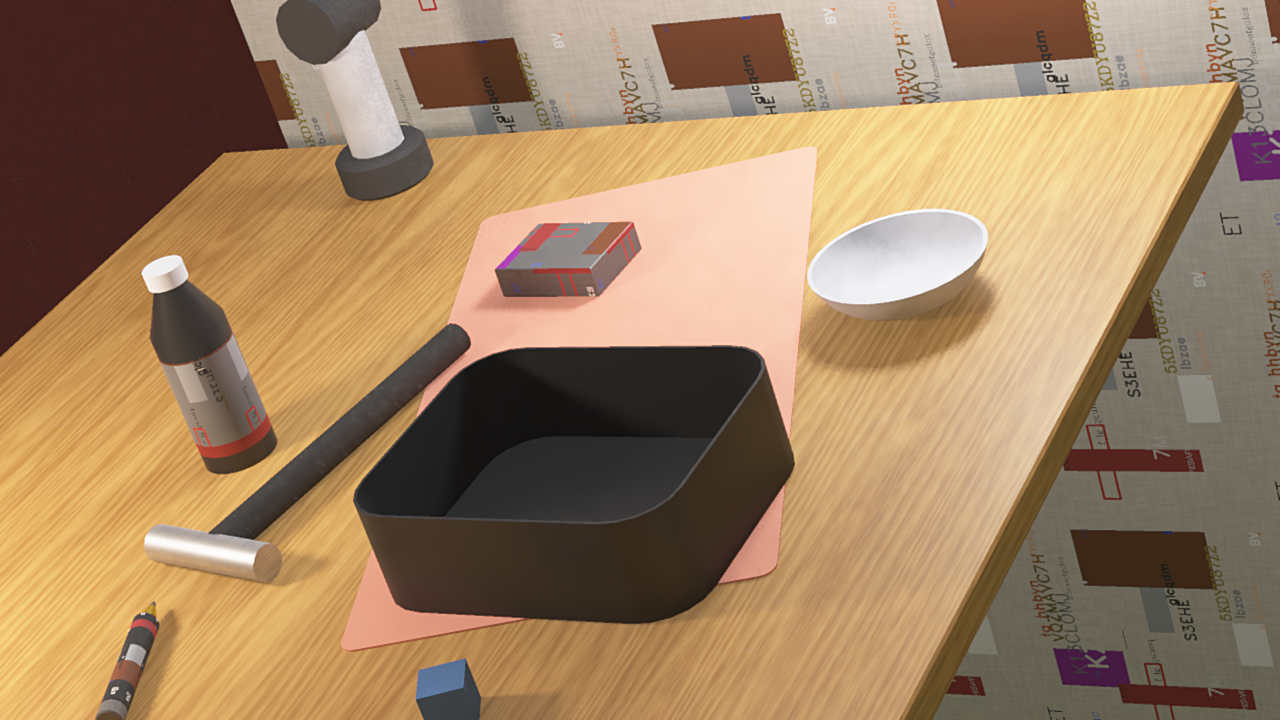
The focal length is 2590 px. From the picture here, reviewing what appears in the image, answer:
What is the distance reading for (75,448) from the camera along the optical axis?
201.8 cm

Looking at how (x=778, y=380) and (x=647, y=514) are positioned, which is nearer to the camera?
(x=647, y=514)

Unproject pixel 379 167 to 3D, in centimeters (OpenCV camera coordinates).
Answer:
(-22.6, -16.7, 225.0)

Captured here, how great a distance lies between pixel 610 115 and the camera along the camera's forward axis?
7.845ft

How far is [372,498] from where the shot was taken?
1.685 m

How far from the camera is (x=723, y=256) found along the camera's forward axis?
6.488 ft

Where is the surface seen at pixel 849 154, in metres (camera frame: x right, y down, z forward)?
(0.167, -0.164, 2.073)

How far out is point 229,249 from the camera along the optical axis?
89.40 inches

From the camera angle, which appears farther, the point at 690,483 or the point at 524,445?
the point at 524,445

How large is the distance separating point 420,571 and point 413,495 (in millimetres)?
94

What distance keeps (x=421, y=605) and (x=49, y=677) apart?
0.270 meters

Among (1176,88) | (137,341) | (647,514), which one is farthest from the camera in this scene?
(137,341)

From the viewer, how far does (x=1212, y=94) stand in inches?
77.90

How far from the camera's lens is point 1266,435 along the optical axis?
228.1 centimetres

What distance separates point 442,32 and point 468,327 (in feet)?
1.670

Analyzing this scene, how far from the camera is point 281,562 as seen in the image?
5.767ft

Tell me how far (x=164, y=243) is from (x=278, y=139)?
241.8cm
